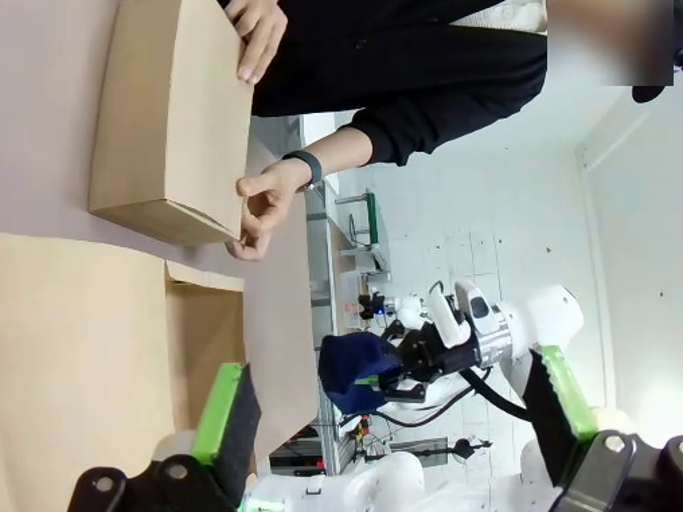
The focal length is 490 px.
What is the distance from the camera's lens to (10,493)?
0.633ft

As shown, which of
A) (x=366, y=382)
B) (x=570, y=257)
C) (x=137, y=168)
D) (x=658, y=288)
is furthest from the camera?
(x=570, y=257)

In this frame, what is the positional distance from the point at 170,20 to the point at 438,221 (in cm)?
291.4

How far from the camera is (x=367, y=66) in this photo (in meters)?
0.731

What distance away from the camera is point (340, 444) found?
8.116ft

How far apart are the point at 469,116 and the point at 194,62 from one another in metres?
0.487

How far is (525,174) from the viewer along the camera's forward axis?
3.210 metres

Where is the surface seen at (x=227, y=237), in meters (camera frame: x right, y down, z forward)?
(-0.132, -0.021, 0.555)

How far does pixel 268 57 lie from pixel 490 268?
272.6 cm

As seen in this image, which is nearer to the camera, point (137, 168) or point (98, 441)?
point (98, 441)

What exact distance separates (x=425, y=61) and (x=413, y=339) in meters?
0.425

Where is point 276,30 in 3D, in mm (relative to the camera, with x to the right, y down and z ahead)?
(-89, -298, 596)

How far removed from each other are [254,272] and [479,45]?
1.769 ft

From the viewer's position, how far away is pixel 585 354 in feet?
9.436

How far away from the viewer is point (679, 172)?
1973 mm

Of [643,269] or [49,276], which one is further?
[643,269]

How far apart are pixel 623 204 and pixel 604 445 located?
119.12 inches

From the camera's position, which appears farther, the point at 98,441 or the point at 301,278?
the point at 301,278

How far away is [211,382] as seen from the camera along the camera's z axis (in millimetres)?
567

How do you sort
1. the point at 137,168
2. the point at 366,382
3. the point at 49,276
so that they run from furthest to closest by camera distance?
the point at 366,382
the point at 137,168
the point at 49,276

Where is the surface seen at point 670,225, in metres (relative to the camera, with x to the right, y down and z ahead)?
(1.677, -0.148, 2.097)

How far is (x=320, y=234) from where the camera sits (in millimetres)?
2842

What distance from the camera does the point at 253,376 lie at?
790 mm
